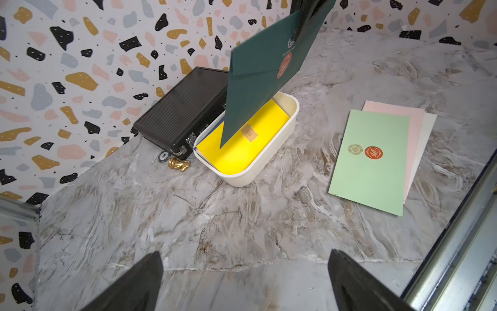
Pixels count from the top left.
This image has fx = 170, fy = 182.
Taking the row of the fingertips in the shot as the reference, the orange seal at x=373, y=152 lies above it.
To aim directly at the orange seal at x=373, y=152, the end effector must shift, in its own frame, down.
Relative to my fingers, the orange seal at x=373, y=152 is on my right.
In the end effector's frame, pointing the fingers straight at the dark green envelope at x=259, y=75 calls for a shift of 1.5 cm right and 8.1 cm up.
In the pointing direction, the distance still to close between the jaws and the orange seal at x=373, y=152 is 25.5 cm.
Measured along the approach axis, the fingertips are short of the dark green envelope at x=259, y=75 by 14.0 cm.
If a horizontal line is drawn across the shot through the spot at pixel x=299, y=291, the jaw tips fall above it.
